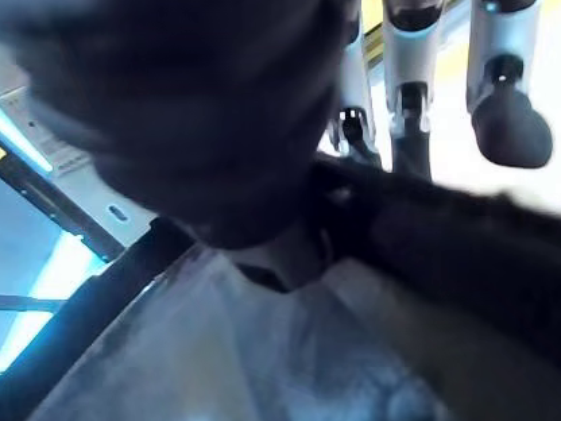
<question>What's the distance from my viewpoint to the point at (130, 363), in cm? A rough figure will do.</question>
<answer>Approximately 13 centimeters.</answer>
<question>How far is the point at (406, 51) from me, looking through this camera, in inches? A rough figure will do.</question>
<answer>5 inches from the camera.</answer>
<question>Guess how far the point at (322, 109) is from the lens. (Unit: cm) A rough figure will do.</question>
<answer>Roughly 7 centimeters from the viewpoint.</answer>
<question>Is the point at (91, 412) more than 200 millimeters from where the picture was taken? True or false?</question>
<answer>False</answer>
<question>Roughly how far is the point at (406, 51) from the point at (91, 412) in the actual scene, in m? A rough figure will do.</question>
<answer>0.14 meters or so.</answer>
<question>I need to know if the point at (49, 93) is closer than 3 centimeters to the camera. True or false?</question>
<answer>False</answer>
